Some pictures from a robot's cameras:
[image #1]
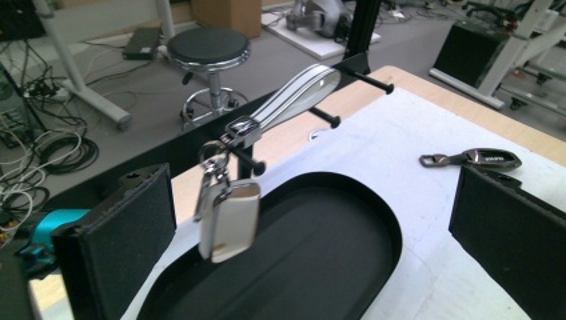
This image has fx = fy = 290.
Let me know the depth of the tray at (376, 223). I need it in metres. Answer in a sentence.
It's roughly 0.354 m from the lens.
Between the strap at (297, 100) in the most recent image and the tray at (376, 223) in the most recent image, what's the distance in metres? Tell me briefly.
About 0.230 m apart.
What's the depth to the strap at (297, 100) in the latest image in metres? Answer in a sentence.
It's about 0.186 m away.
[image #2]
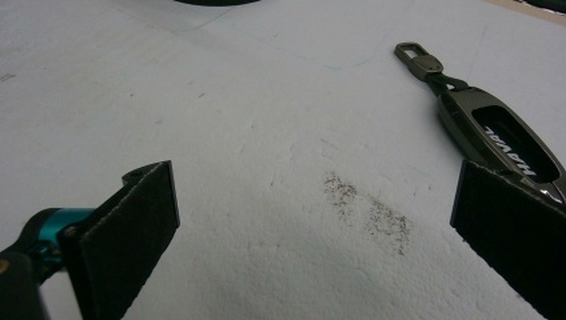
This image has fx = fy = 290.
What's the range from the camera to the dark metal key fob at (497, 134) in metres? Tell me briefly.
Looks like 0.174 m.
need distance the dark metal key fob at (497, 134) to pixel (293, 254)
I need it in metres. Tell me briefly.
Roughly 0.144 m.
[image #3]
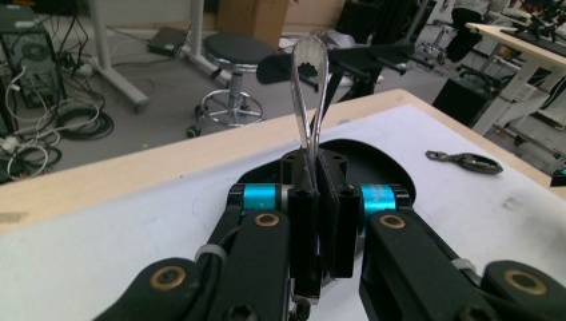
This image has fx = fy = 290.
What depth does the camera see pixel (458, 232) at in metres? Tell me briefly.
0.413 m, roughly.
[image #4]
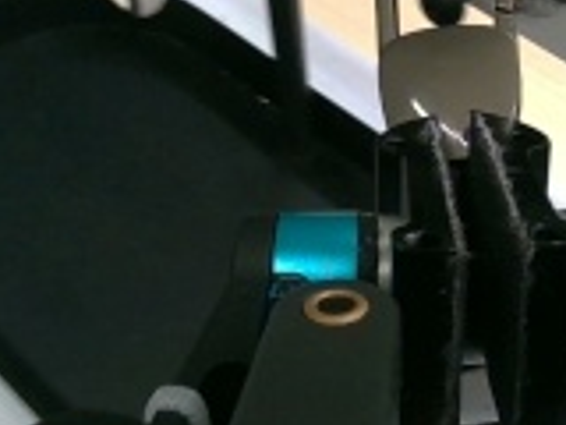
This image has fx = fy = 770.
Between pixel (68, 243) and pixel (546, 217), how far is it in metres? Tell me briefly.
Straight line: 0.254 m.
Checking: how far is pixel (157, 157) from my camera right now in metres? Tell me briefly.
Close to 0.330 m.
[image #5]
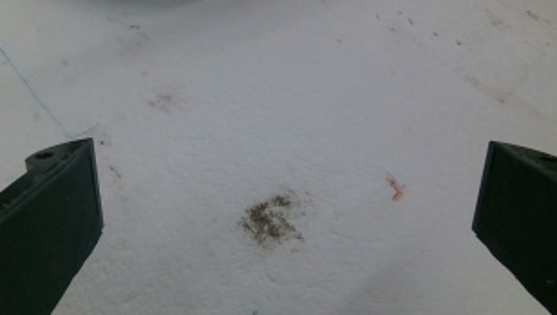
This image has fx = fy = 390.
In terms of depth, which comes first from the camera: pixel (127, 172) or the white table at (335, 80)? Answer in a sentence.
Pixel (127, 172) is in front.
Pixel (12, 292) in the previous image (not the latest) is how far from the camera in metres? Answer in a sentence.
I'd say 0.300 m.
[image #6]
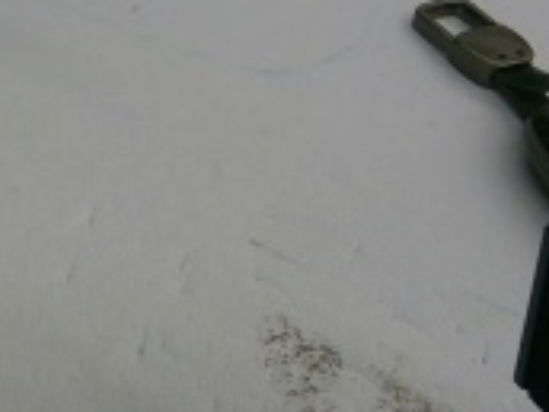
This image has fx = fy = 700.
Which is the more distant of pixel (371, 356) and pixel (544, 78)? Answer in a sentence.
Pixel (544, 78), it's more distant.
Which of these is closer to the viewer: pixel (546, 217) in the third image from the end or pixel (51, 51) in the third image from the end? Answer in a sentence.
Pixel (546, 217) in the third image from the end is in front.
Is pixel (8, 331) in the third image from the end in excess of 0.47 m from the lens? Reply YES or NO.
NO
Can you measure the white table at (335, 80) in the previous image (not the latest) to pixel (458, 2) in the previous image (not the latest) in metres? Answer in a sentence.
My estimate is 0.130 m.
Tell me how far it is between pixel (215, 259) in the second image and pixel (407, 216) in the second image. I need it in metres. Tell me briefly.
0.096 m or so.
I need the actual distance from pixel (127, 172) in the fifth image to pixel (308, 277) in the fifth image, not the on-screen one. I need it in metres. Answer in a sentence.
I get 0.080 m.
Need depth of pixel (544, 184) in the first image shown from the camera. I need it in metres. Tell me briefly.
Around 0.426 m.
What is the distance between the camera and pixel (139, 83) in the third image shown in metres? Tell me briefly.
Maybe 1.650 m.
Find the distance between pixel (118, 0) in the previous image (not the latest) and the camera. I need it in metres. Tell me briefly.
Roughly 0.211 m.
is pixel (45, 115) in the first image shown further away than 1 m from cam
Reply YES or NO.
YES
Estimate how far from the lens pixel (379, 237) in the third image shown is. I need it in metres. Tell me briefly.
Maybe 0.065 m.
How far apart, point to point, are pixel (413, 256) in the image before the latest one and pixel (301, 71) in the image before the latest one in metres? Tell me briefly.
About 0.102 m apart.
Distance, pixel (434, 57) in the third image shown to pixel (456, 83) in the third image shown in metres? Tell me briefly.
Somewhere around 1.717 m.
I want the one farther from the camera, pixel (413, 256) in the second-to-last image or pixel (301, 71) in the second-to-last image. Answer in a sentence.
Pixel (301, 71) in the second-to-last image is further away.
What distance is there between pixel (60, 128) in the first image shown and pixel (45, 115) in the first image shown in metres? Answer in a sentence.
That's roughly 0.154 m.
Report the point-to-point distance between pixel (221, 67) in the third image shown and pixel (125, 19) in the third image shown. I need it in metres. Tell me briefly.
Close to 0.812 m.
